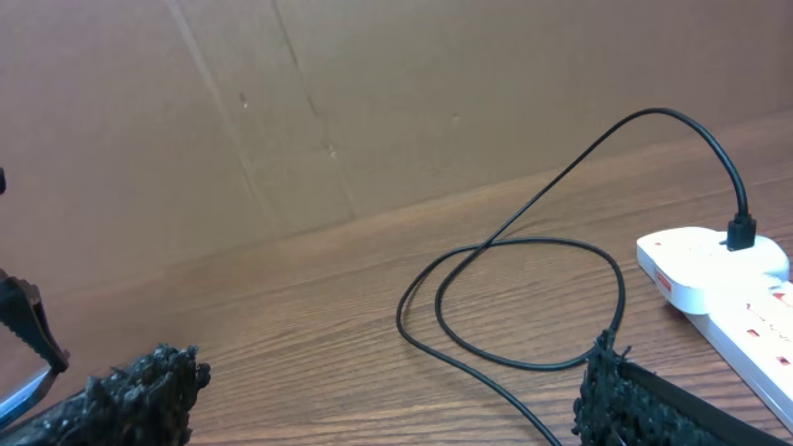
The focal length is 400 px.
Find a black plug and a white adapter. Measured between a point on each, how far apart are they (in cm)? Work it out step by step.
Black plug: pixel (741, 229), depth ≈ 25.8 cm
White adapter: pixel (725, 285), depth ≈ 25.9 cm
Difference across the image ≈ 3.8 cm
Depth difference = 25.9 - 25.8 = 0.1 cm
Straight-line distance = sqrt(difference across the image^2 + depth difference^2) = sqrt(3.8^2 + 0.1^2) = 3.8 cm
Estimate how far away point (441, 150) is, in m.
0.604
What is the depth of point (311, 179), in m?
0.642
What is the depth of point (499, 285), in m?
0.402
